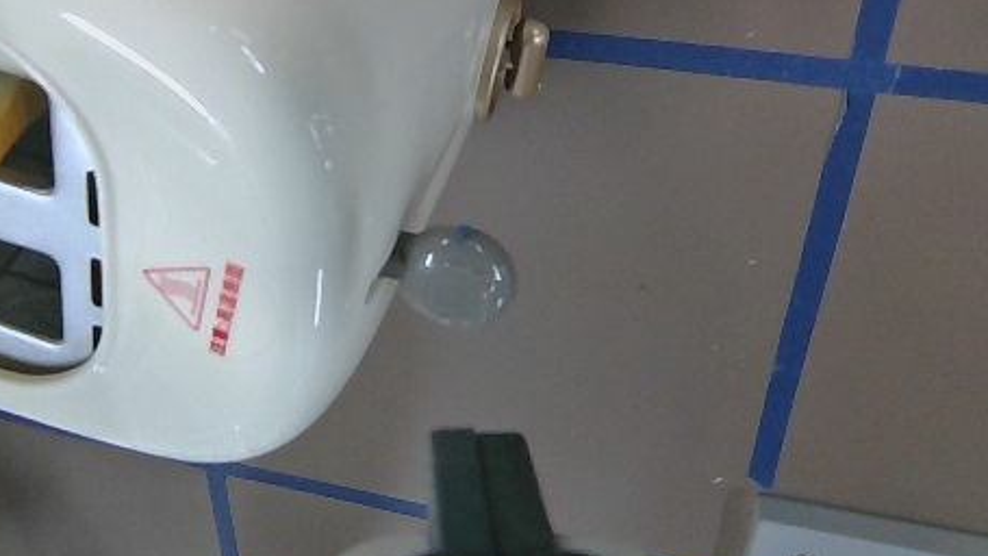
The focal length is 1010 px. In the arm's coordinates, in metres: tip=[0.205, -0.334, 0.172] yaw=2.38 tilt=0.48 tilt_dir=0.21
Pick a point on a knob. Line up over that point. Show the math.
Knob: pixel (459, 270)
Spot straight below the gripper: (605, 37)
Error right in the image ≈ -0.014 m
Error up in the image ≈ 0.007 m (as if seen from straight overhead; perspective puts the point's pixel below the landing spot)
Image right, in the arm's axes = (cos(yaw), sin(yaw)) = (cos(2.38), sin(2.38)) = (-0.724, 0.690)
Image up, in the arm's axes = (-sin(yaw), cos(yaw)) = (-0.690, -0.724)
Move = error right × image right + error up × image up = -0.014 × (-0.724, 0.690) + 0.007 × (-0.690, -0.724) = (0.005, -0.015) m
Target = tip + move = (0.205, -0.334) + (0.005, -0.015) = (0.210, -0.349) m
Length of the move = √(0.005² + (-0.015)²) = 0.016 m
Already lined up (within 0.02 m)? 0.016 < 0.02, so yes
